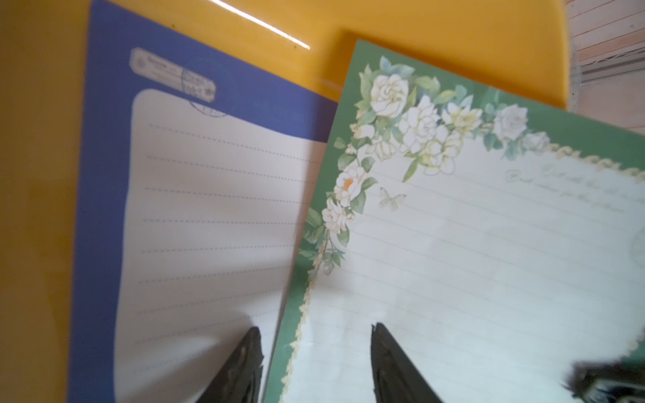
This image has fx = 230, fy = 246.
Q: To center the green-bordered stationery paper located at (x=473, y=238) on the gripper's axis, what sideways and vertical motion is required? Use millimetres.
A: Right: 71 millimetres / up: 30 millimetres.
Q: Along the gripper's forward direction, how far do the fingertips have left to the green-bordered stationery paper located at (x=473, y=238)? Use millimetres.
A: ~23 millimetres.
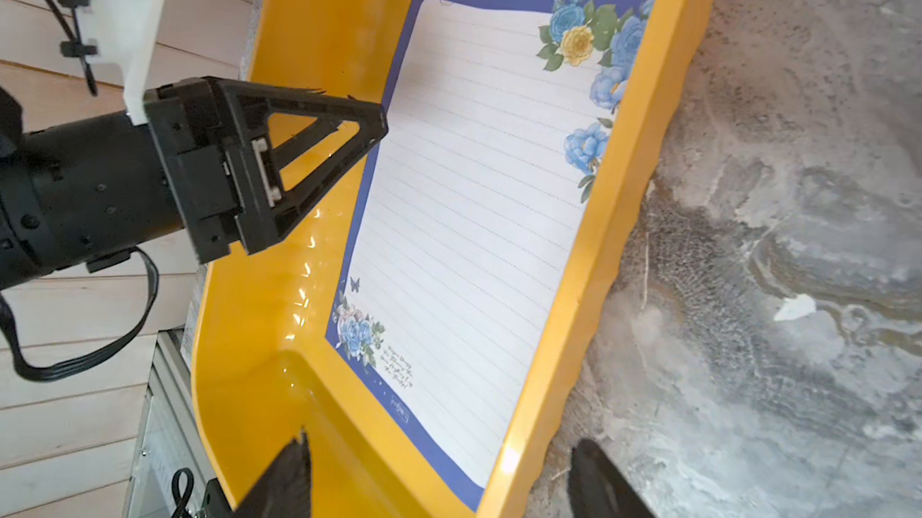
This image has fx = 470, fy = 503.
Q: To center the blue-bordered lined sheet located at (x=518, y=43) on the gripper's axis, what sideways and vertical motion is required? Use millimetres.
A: Right: 37 millimetres / up: 47 millimetres.
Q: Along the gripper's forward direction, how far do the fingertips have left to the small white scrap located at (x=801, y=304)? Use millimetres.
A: ~66 millimetres.
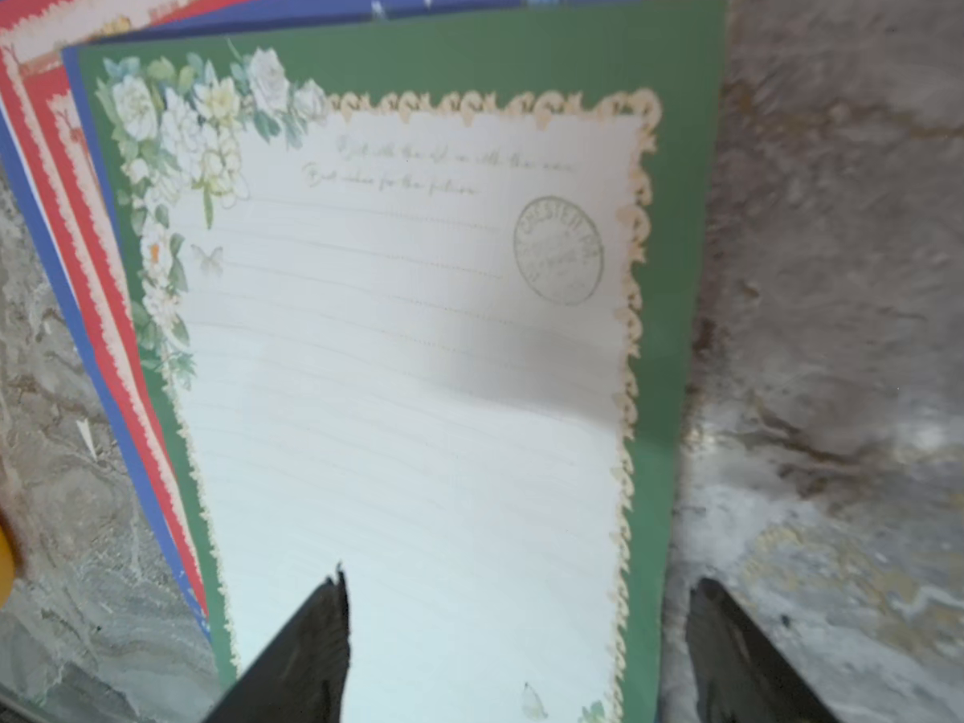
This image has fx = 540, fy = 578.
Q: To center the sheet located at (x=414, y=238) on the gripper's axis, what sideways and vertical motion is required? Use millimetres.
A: Left: 25 millimetres / up: 46 millimetres.
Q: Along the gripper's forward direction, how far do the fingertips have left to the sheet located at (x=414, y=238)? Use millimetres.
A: ~54 millimetres.
